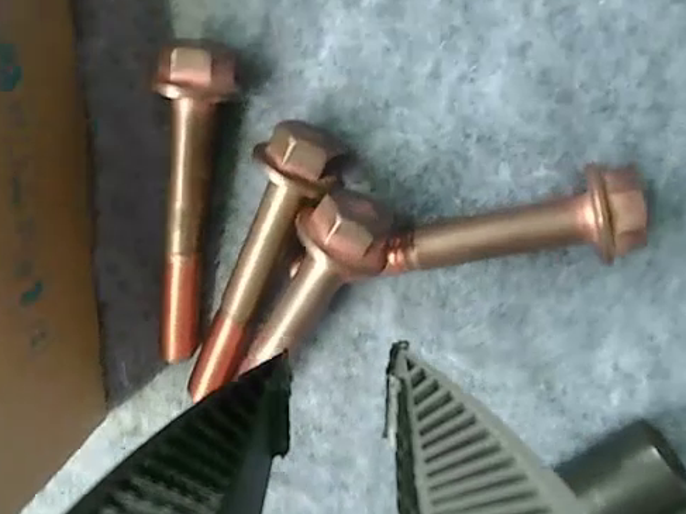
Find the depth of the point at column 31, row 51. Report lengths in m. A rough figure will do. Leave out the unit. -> 0.13
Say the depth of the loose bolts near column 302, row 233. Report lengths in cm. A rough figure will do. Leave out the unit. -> 13
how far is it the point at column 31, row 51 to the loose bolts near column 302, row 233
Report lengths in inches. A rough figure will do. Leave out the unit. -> 3
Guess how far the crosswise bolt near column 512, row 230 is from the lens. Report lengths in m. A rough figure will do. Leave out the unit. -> 0.13
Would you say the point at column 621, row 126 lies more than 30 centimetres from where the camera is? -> no
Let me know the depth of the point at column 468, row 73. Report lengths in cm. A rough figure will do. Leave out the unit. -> 13
